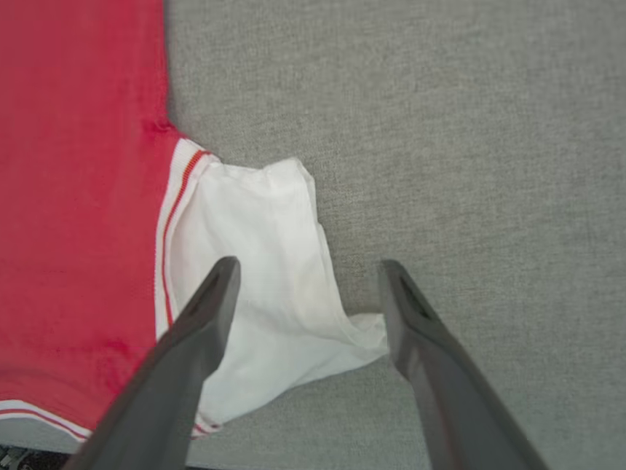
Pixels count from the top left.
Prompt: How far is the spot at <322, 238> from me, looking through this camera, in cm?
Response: 13.9 cm

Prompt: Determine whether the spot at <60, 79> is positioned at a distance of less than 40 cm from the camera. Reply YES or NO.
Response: YES

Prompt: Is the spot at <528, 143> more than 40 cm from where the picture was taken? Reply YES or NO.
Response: NO

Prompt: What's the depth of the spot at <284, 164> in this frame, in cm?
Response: 14.4 cm

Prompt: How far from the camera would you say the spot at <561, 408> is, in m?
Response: 0.154 m

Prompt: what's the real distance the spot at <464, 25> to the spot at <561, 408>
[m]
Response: 0.167 m

